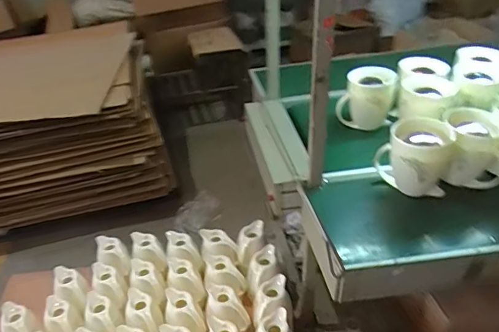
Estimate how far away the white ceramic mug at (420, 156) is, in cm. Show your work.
Edge pixels: (374, 156), (454, 155)
Real span ≈ 22.8 cm
Span in the image = √((454 − 374)² + (156 − 155)²) = 80 px
Focal length ≈ 430 px
Distance = focal length × real span / span in the image = 430 × 22.8 / 80 = 122.5 cm
